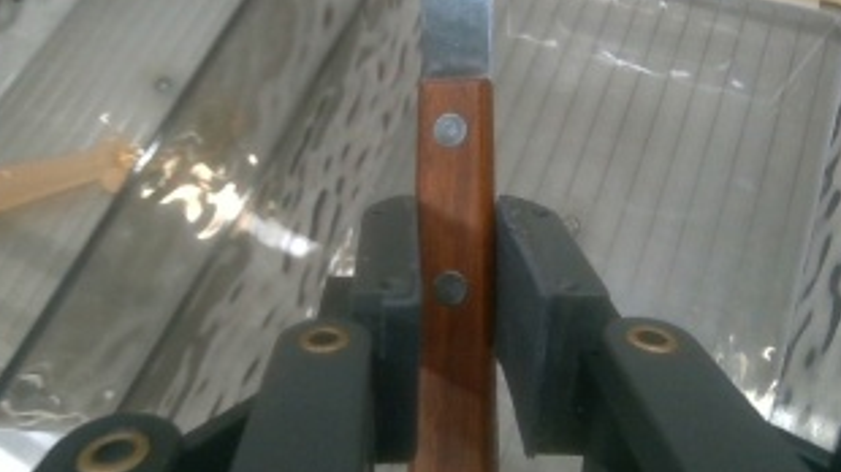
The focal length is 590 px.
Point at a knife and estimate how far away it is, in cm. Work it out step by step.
Position in the image: (454, 465)
Opposite edges: (419, 203), (492, 203)
Size in the image = 492 - 419 = 73 px
Real size ~ 1.1 cm
Distance from the camera = focal length * real size / size in the image = 590 * 1.1 / 73 = 8.9 cm
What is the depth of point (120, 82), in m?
0.27
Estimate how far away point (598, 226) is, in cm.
20.9
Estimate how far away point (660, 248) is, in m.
0.20
